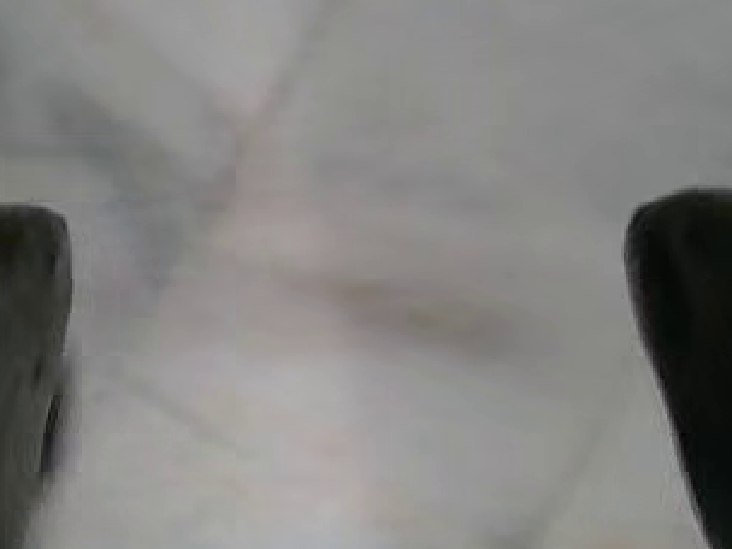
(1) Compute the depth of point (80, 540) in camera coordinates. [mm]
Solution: 633
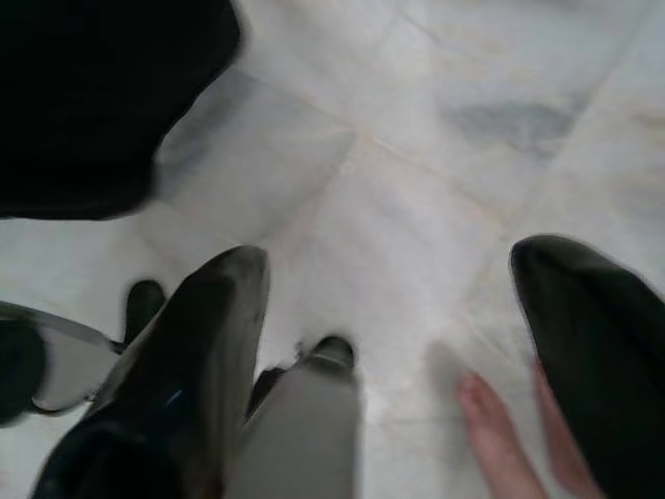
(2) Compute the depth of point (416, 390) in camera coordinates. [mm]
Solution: 640
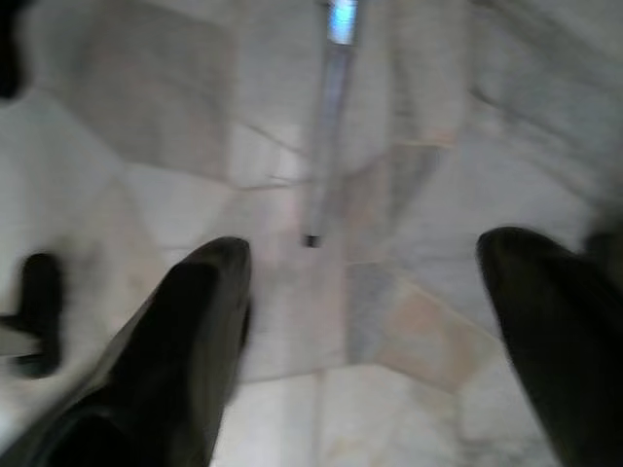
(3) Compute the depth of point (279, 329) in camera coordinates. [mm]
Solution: 618
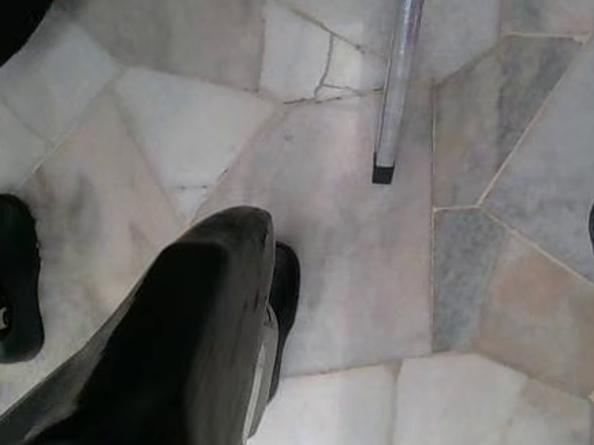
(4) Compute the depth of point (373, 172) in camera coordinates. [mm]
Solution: 604
